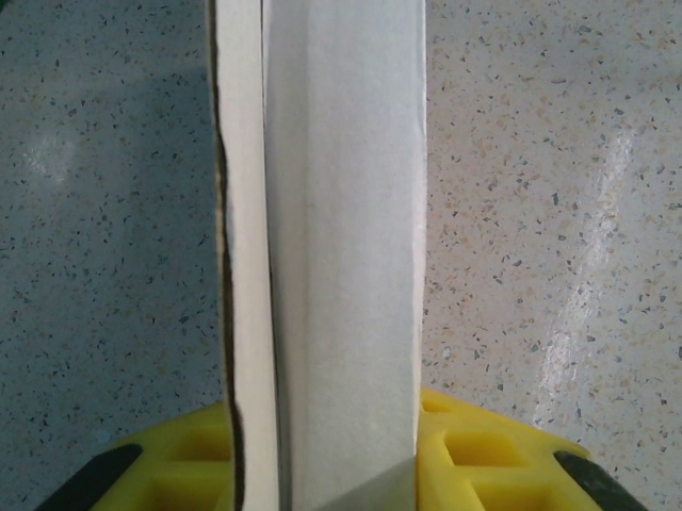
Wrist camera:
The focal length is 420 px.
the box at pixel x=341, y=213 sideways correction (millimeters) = left: 1
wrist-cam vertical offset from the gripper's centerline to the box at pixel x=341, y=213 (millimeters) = up: 50
